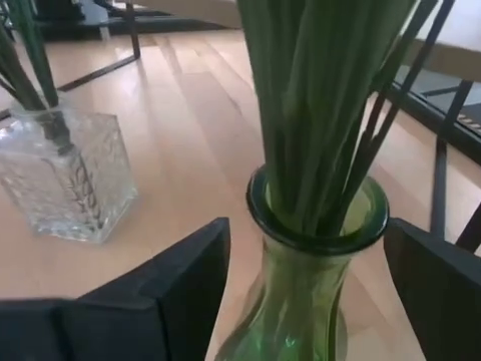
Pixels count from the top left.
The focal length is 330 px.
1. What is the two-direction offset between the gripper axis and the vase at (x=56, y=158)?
left: 5.1 inches and up: 0.2 inches
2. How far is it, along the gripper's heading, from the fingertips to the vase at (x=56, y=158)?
approx. 2.7 inches
